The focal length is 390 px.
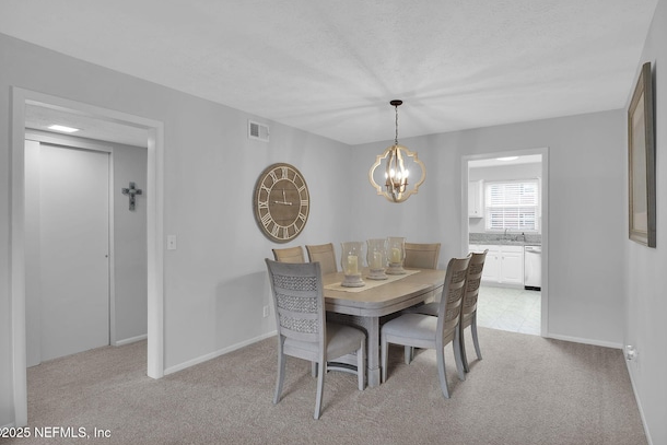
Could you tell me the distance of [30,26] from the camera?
2.21m

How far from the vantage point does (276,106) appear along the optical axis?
375 cm

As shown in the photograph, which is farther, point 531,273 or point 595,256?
point 531,273

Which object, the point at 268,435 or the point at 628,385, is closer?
the point at 268,435

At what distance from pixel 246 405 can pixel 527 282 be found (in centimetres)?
554

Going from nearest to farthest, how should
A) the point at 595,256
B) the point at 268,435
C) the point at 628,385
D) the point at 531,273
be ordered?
the point at 268,435, the point at 628,385, the point at 595,256, the point at 531,273

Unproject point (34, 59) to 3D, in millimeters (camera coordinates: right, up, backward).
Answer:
(-1825, 995, -2436)

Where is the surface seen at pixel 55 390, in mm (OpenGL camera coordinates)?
(-2026, -1226, -2917)

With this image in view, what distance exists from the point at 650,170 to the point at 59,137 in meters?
4.49

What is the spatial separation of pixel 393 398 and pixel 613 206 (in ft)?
9.43

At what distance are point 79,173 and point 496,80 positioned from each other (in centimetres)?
388

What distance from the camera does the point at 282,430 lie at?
2.33m

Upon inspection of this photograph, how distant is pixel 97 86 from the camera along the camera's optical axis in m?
2.76

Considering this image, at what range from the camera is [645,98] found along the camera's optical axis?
6.31 feet

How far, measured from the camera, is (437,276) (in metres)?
3.60

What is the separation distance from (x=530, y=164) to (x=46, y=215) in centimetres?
717

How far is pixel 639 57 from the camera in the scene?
2519 mm

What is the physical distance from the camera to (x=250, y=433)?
230 cm

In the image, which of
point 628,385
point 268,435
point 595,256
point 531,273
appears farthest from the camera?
point 531,273

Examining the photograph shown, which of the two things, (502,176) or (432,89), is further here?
(502,176)

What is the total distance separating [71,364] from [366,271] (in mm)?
2770

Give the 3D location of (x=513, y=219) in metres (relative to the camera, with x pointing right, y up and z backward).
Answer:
(3.38, 0.06, -7.37)

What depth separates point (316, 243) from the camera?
16.1ft
